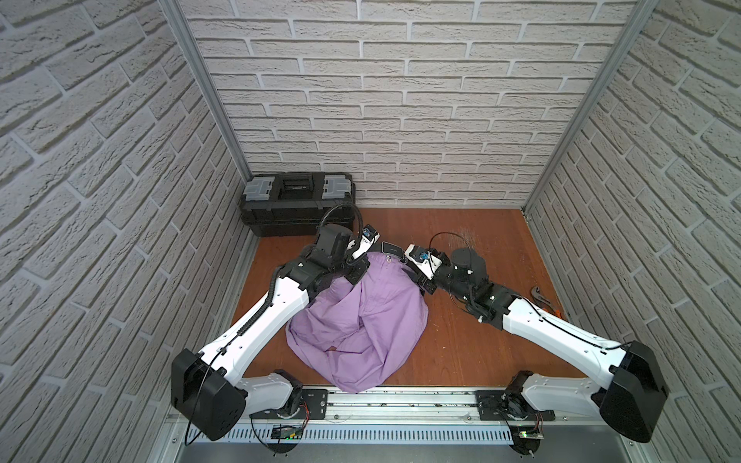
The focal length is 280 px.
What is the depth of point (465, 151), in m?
1.069
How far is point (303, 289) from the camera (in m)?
0.509
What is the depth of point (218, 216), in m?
0.949
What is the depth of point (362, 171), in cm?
114.2
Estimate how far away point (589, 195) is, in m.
0.902
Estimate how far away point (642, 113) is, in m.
0.722
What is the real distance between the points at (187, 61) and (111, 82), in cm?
29.4
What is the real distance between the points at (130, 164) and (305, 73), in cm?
52.5
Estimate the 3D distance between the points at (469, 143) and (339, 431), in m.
1.002
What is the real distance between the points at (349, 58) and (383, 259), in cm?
59.5
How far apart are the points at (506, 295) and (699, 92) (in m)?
0.593
